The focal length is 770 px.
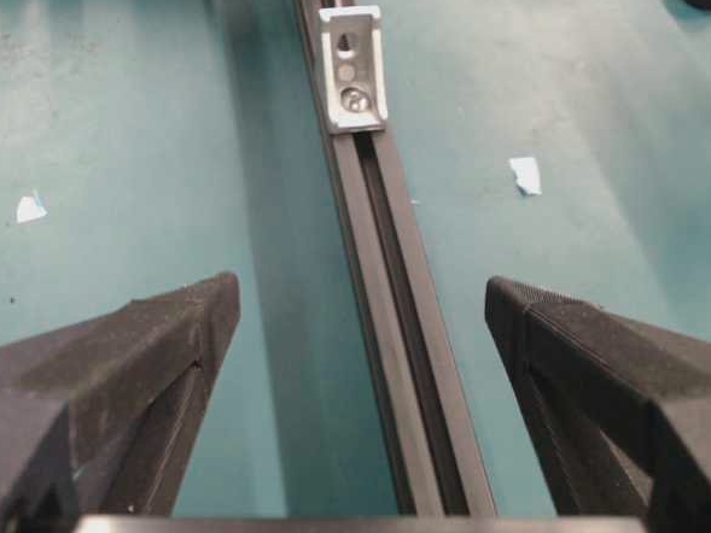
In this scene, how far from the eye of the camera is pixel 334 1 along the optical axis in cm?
27.8

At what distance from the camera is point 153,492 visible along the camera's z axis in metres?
0.113

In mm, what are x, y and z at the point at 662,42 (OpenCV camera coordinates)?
(135, -99, 338)

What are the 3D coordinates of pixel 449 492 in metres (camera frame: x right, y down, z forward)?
(0.022, 0.054, 0.184)

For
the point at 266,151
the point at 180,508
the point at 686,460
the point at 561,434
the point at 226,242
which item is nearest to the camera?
the point at 686,460

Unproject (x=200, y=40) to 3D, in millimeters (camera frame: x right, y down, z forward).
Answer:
(-63, -92, 311)

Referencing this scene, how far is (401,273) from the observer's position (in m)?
0.217

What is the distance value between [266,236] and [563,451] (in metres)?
0.152

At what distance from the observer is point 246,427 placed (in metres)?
0.223

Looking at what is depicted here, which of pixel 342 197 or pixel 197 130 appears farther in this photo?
pixel 197 130

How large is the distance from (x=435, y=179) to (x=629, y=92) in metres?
0.100

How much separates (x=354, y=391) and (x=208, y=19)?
176 mm

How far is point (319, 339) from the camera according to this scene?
24.1 cm

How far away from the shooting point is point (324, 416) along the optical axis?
22.7cm

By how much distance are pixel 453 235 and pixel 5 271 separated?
0.148 m

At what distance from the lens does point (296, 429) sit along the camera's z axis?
22.4cm

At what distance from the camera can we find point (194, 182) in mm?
271

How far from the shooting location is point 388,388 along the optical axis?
7.64 inches

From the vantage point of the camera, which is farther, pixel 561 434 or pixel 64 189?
pixel 64 189

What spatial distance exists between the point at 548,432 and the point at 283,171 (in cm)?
16.8

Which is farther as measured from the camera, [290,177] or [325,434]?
[290,177]

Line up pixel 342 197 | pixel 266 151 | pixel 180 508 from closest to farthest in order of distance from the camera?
pixel 180 508 → pixel 342 197 → pixel 266 151

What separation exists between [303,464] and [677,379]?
0.141m
